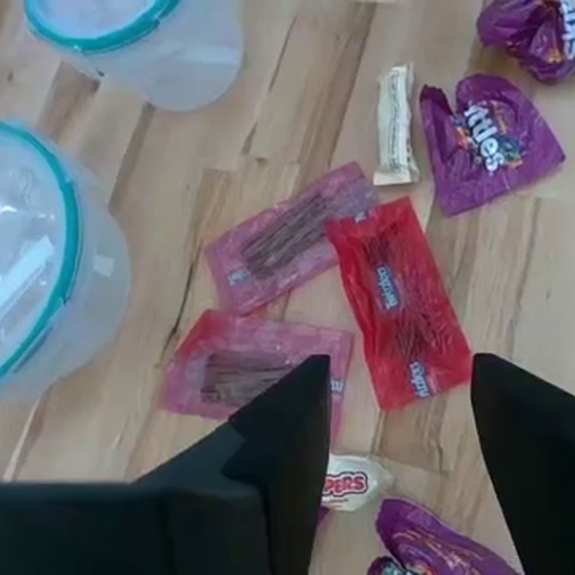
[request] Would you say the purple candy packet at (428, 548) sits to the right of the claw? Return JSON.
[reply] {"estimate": true}
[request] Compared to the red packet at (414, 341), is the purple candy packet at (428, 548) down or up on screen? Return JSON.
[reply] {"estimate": "down"}
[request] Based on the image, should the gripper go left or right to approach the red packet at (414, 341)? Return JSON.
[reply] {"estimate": "right"}
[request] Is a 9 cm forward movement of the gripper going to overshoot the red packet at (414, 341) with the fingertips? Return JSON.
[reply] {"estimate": false}
